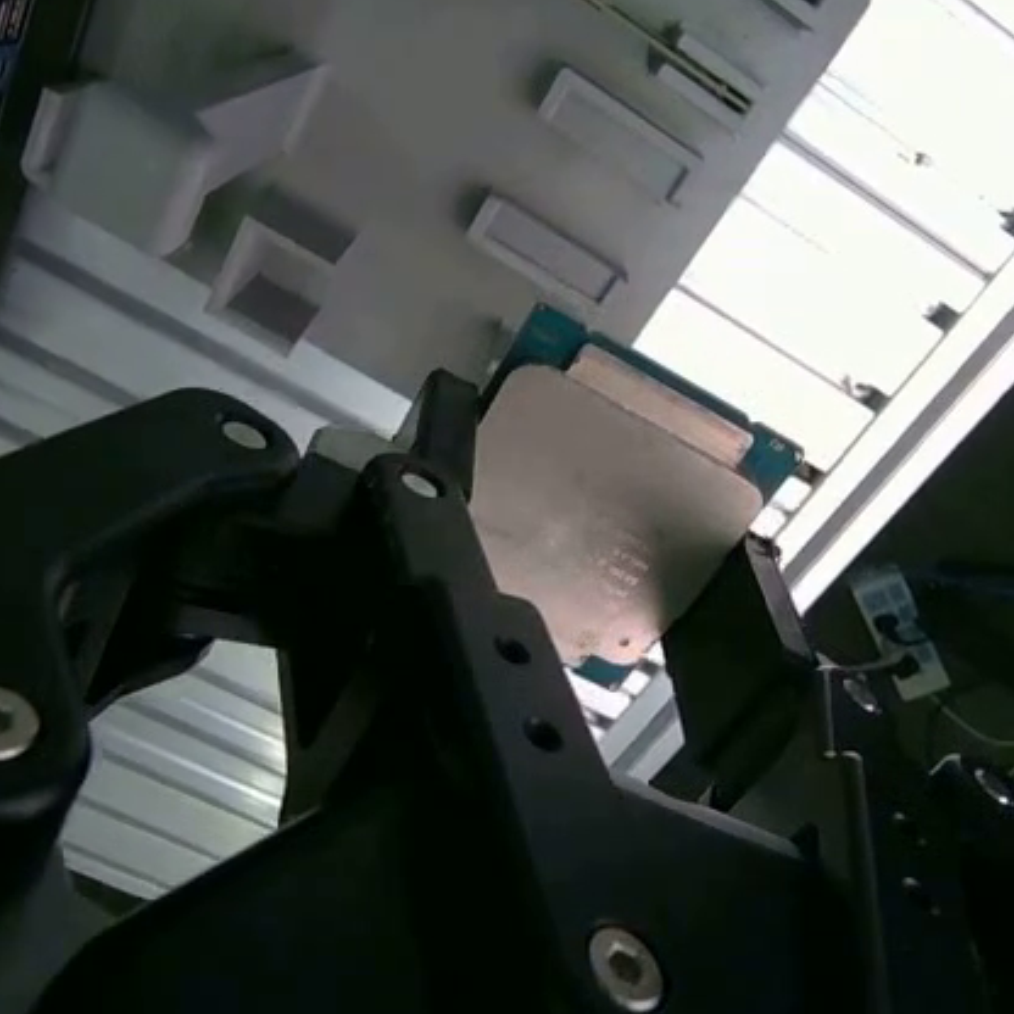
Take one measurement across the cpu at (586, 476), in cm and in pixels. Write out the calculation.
Real span: about 4.4 cm
Opposite edges: (484, 392), (710, 577)
Apparent span = sqrt((710 - 484)^2 + (577 - 392)^2) = 292 px
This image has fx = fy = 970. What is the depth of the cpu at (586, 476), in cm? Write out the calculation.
Distance from the camera = focal length * real span / apparent span = 970 * 4.4 / 292 = 14.6 cm
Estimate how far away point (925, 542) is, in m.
1.333
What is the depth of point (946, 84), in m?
0.325
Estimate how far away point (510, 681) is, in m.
0.081
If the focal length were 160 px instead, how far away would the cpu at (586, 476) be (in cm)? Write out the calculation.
Distance from the camera = focal length * real span / apparent span = 160 * 4.4 / 292 = 2.4 cm
